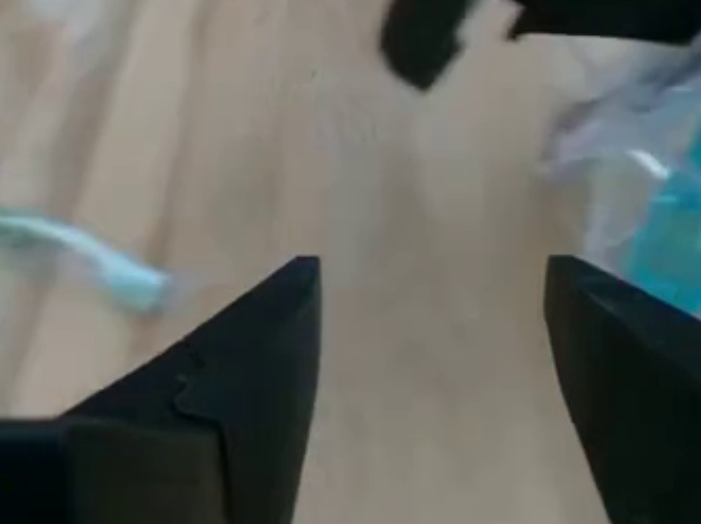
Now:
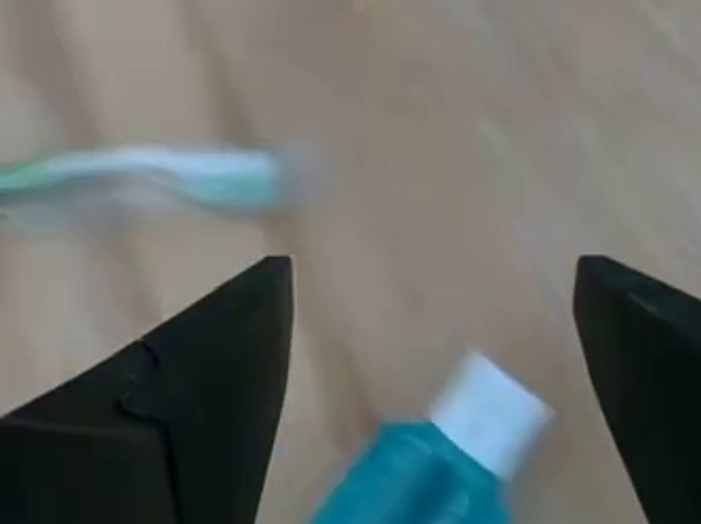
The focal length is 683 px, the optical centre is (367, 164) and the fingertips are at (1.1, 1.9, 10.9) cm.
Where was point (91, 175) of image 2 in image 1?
[48, 238]
